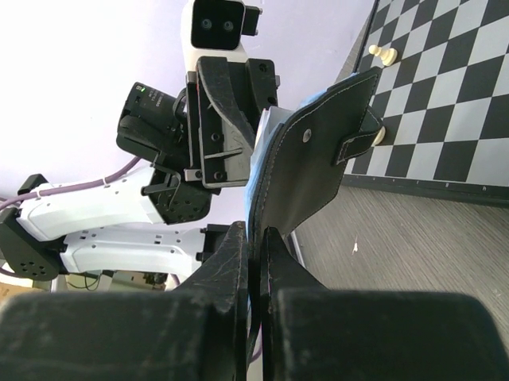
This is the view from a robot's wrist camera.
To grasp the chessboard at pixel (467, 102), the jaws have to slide right.
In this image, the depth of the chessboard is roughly 28.9 centimeters.
